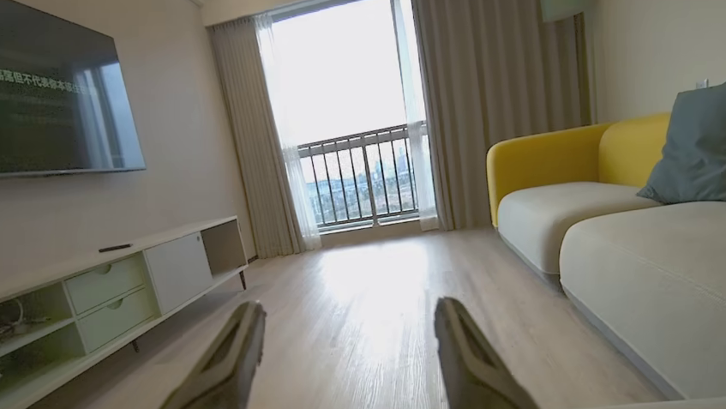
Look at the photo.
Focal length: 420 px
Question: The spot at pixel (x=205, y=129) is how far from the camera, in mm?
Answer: 3118

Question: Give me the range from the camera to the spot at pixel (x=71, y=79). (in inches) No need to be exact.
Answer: 73

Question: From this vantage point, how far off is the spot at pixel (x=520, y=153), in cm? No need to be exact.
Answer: 258

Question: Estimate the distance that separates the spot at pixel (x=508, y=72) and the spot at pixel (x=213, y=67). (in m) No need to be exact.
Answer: 2.27

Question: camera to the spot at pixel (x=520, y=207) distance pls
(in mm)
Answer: 2106

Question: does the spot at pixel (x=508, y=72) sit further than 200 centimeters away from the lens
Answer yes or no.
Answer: yes

